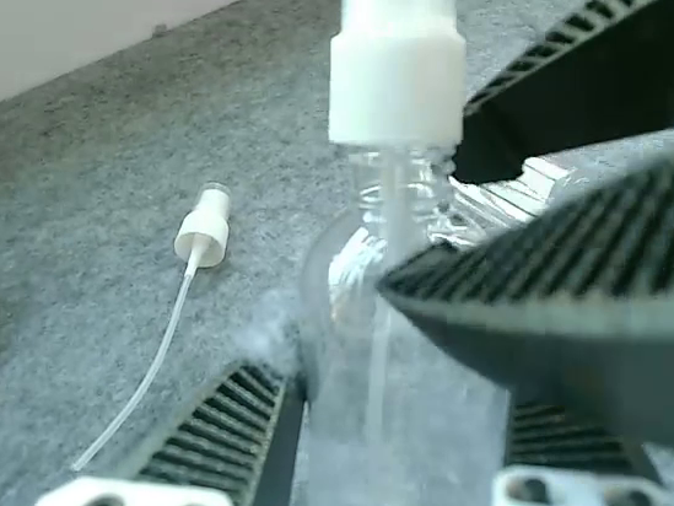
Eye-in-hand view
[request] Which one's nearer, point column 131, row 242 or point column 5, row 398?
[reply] Point column 5, row 398 is in front.
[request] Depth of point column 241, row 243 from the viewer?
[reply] Depth: 272 mm.
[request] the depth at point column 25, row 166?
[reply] 337 mm from the camera.
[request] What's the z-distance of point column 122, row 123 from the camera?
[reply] I'd say 358 mm.
